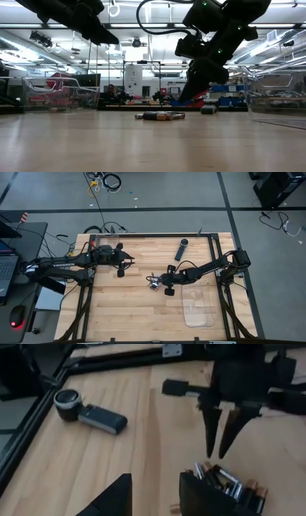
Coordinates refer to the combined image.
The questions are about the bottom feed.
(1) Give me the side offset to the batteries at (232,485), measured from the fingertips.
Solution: 13.3 cm right.
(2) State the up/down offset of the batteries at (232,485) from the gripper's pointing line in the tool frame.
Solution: 11.0 cm down.
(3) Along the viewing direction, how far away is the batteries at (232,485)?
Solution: ~32.4 cm.
